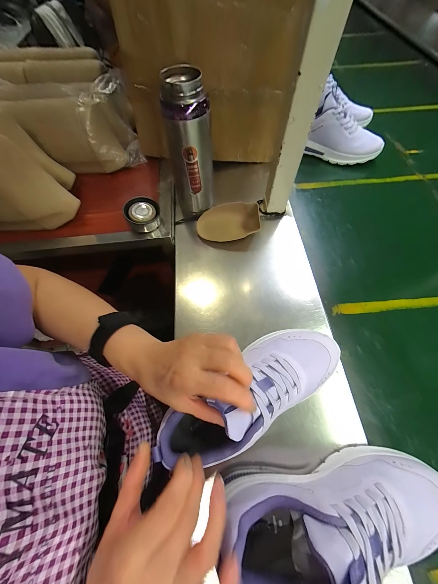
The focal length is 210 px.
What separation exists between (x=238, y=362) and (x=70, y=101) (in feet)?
1.914

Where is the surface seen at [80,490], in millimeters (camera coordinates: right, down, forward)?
(-129, 185, 195)

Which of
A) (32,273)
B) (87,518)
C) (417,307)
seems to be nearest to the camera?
(87,518)

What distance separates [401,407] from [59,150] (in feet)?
2.673

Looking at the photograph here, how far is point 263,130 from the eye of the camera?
0.522 m

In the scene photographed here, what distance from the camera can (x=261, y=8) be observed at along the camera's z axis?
1.126 feet

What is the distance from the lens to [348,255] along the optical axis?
457 mm

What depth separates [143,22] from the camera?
1.213 ft

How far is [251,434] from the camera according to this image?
201mm

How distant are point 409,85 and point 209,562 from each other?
60.61 inches

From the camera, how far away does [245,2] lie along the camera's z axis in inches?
12.65

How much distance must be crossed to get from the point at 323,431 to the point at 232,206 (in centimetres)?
40.6

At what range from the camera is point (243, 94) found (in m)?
0.431

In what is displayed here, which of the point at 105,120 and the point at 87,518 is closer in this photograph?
the point at 87,518

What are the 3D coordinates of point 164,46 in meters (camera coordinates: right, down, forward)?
(-0.122, -0.550, 0.469)

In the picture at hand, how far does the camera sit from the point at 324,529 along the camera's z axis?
0.560 ft

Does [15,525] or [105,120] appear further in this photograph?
[105,120]

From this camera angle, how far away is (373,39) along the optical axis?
3.286 ft

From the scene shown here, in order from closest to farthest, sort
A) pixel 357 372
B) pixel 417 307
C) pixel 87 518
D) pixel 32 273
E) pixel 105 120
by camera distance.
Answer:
1. pixel 87 518
2. pixel 32 273
3. pixel 357 372
4. pixel 417 307
5. pixel 105 120

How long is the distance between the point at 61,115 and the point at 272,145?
0.474m

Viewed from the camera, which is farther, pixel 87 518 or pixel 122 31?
pixel 122 31

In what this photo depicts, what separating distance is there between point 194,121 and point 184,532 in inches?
18.32

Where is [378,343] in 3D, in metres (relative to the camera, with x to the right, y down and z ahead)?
(0.286, 0.092, 0.377)
